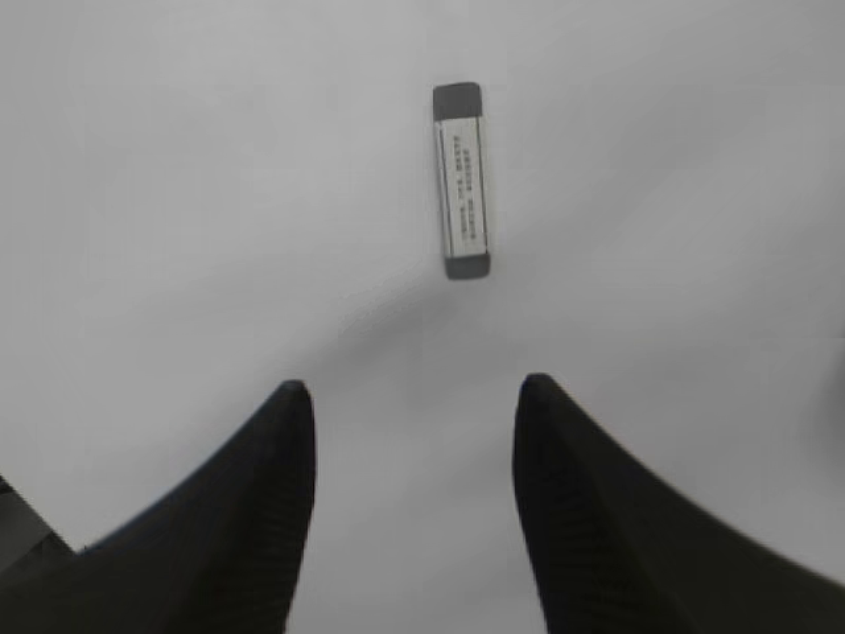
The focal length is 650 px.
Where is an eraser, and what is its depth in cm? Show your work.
Location: (462, 180)
Edges: (456, 83), (466, 279)
Size in pixels = sqrt((466 - 456)^2 + (279 - 83)^2) = 196 px
True size: about 6.2 cm
Depth = focal length * true size / size in pixels = 650 * 6.2 / 196 = 20.6 cm
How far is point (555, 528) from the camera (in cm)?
9.7
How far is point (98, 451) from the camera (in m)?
0.235
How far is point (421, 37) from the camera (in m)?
0.196
